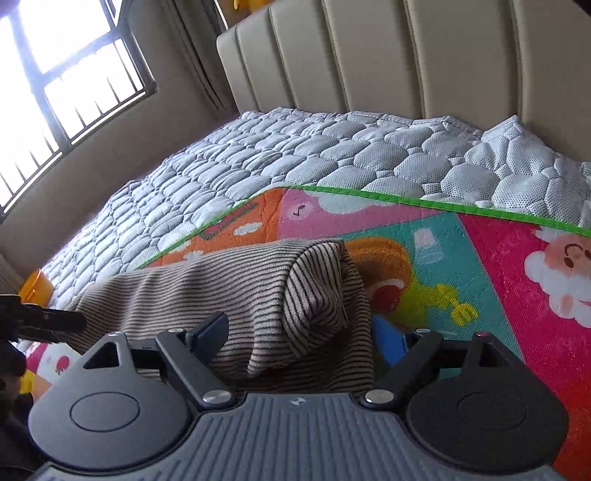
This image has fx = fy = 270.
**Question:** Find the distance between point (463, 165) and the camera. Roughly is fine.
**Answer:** 12 in

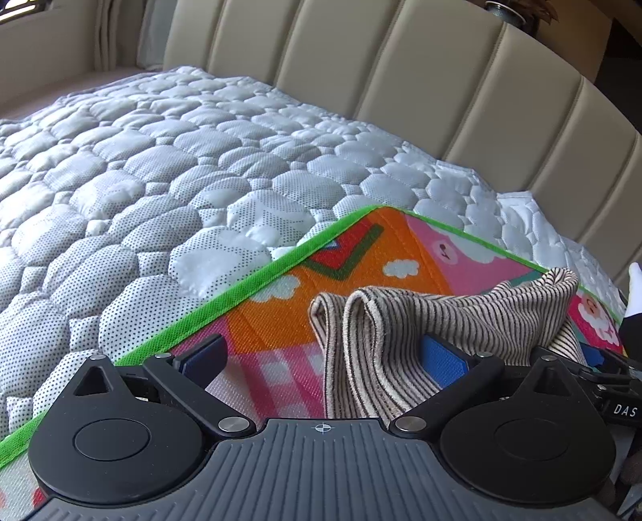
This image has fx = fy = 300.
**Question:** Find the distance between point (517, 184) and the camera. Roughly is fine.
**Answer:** 19 in

